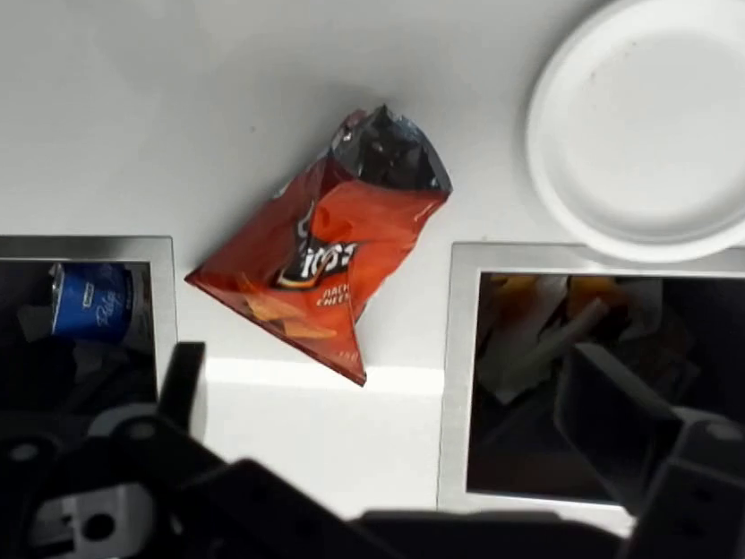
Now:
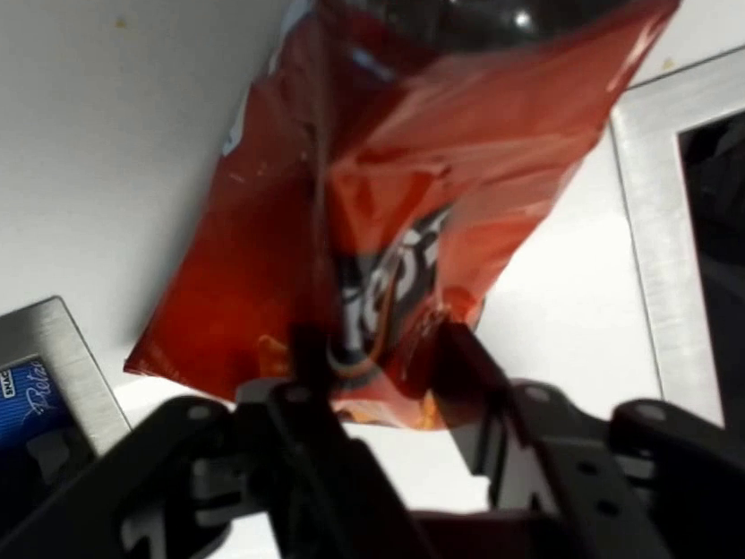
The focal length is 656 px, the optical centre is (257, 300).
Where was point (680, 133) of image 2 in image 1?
[482, 272]
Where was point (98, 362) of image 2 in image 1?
[175, 273]
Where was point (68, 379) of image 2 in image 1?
[156, 279]
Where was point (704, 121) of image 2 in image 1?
[493, 270]
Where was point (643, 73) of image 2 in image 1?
[471, 237]
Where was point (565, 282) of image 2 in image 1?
[410, 323]
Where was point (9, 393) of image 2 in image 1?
[87, 304]
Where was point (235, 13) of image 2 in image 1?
[302, 143]
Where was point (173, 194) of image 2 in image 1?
[244, 209]
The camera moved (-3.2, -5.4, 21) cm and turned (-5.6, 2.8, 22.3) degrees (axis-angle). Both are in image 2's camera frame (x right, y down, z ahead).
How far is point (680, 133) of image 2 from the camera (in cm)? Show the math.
Same point in image 1: (482, 272)
Lens distortion: small
With the camera's turn undone = (482, 272) rotated by (5.6, -2.8, -22.3) degrees = (411, 132)
Shift in x = 411 − 680 = -269 px
Pixels from centre = 411 − 257 = 154 px
Depth = (focal length × move right − pixels from centre × move ahead) ÷ shift = (656 × (-3.2) − 154 × 21) ÷ (-269) = (-2099.2 − 3234) ÷ (-269) = -5333.2 ÷ (-269) = 19.8 cm
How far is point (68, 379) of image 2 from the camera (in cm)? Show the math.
Same point in image 1: (156, 279)
Lens distortion: small
With the camera's turn undone = (156, 279) rotated by (5.6, -2.8, -22.3) degrees = (110, 262)
Shift in y = 262 − 379 = -117 px
Pixels from centre = 262 − 300 = -38 px
Depth = (focal length × move down − pixels from centre × move ahead) ÷ shift = (656 × (-5.4) − (-38) × 21) ÷ (-117) = (-3542.4 − (-798)) ÷ (-117) = -2744.4 ÷ (-117) = 23.5 cm
